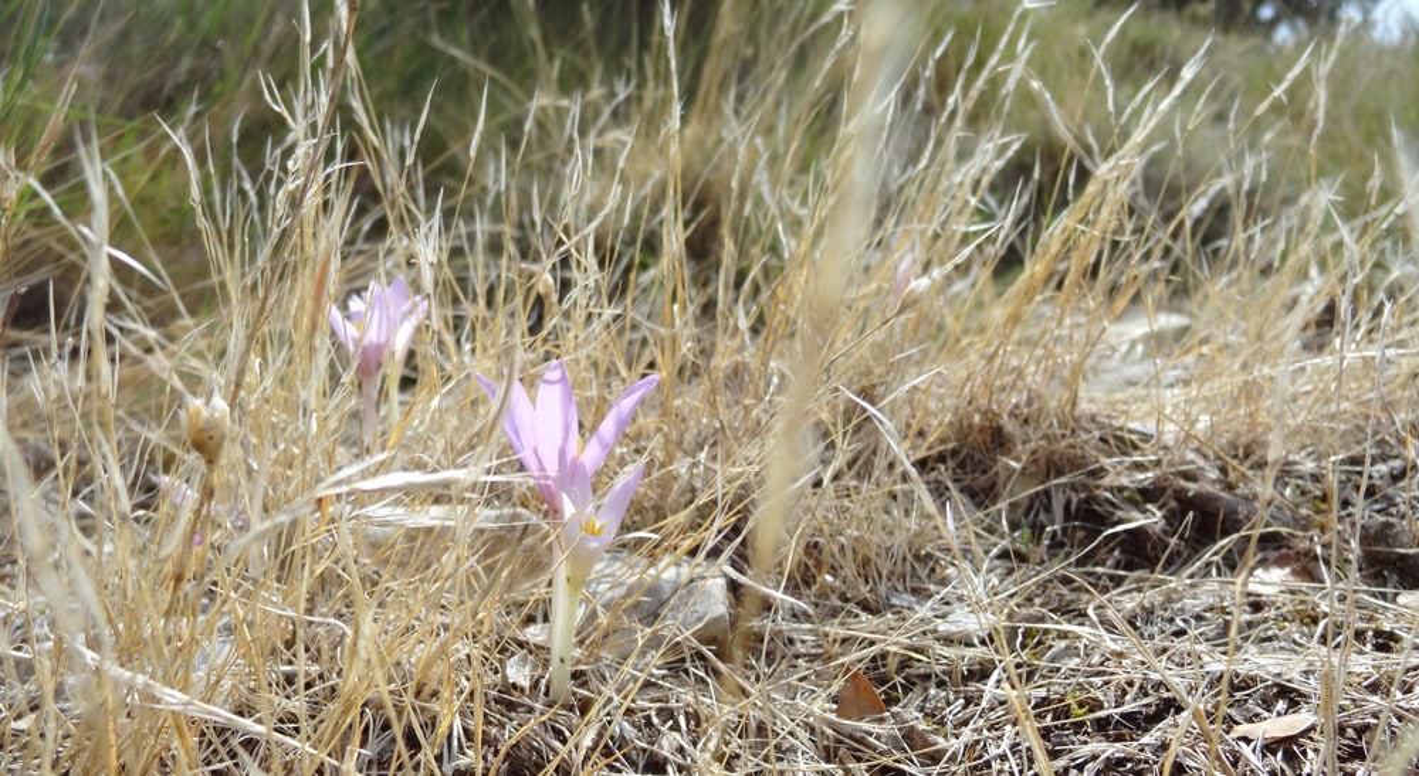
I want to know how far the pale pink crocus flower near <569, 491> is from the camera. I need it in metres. 0.353 m
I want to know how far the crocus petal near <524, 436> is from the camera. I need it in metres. 0.348 m
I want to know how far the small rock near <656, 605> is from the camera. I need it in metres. 0.433 m
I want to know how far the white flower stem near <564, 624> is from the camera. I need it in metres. 0.368 m
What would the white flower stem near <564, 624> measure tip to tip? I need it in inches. 1.5 in
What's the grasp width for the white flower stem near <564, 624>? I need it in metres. 0.005 m
